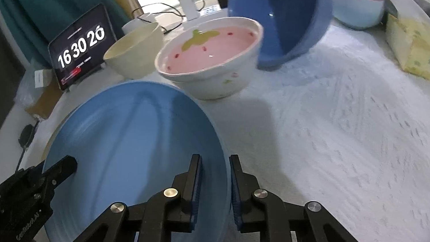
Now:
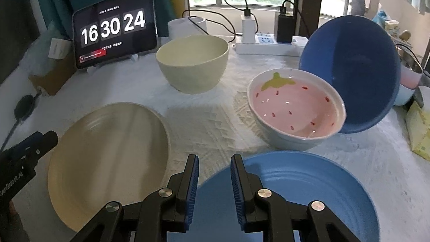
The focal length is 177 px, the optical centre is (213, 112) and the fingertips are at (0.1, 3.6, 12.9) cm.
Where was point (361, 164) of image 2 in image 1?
[324, 96]
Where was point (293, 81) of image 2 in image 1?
[216, 31]
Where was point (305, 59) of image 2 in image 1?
[234, 7]
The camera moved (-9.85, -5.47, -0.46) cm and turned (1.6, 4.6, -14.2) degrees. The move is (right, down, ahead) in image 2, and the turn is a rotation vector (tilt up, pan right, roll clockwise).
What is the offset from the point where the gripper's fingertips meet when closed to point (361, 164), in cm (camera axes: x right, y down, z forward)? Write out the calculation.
Same point in image 1: (324, 96)
Lens distortion: too large to triangulate
Depth ≈ 16.4 cm
Right of the camera ≈ 19.4 cm
Down from the camera ≈ 6.8 cm
Offset = (right, down, depth) − fingertips = (19.4, 6.8, 16.4) − (0.1, 3.6, 12.9) = (19.3, 3.2, 3.5) cm
Is that point where the fingertips would close? no
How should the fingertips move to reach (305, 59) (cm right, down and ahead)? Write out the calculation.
Same point in image 1: (234, 7)
Lens distortion: too large to triangulate
Depth ≈ 24.3 cm
Right of the camera ≈ 14.5 cm
Down from the camera ≈ -8.4 cm
Offset = (right, down, depth) − fingertips = (14.5, -8.4, 24.3) − (0.1, 3.6, 12.9) = (14.4, -12.0, 11.4) cm
Is that point where the fingertips would close? no
